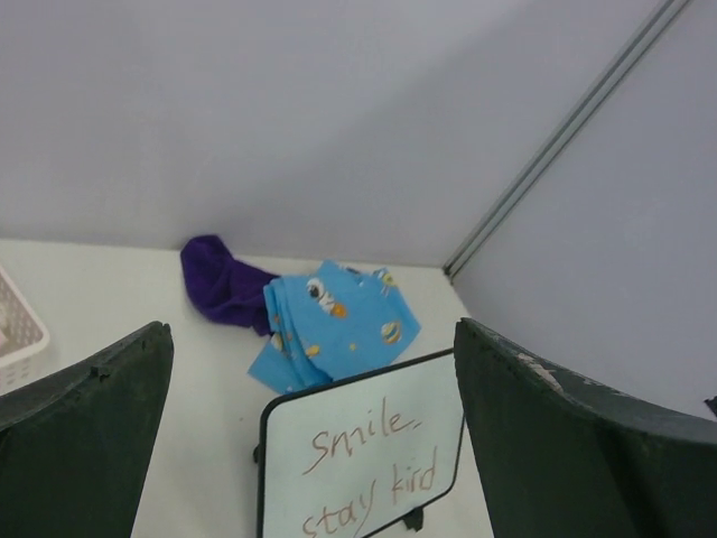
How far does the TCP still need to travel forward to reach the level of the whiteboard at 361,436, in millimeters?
Around 105 mm forward.
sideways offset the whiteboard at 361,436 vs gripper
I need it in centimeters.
4.7 cm to the right to line up with the whiteboard at 361,436.
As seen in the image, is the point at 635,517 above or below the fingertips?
In the image, the point at 635,517 is below the fingertips.
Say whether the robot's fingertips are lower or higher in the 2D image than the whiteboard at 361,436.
In the 2D image, the robot's fingertips appear higher than the whiteboard at 361,436.
